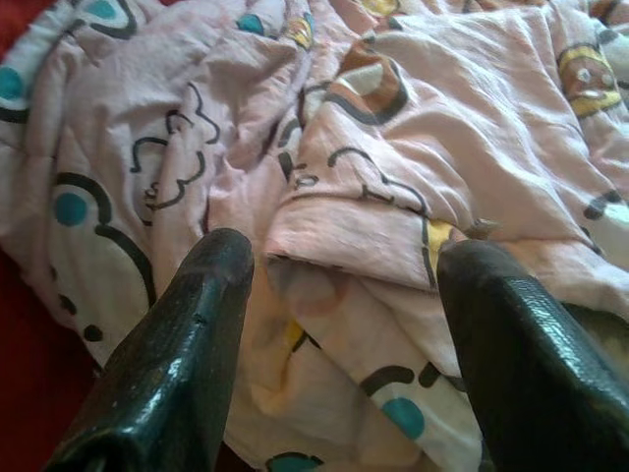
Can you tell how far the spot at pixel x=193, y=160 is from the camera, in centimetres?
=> around 27.2 cm
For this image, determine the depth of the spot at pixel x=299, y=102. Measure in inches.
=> around 13.0 in
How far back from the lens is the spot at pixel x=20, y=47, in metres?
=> around 0.267 m
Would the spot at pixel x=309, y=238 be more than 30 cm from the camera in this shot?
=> no
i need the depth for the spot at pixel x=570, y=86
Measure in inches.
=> around 11.6 in
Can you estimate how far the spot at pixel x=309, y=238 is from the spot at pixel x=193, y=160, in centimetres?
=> around 12.6 cm
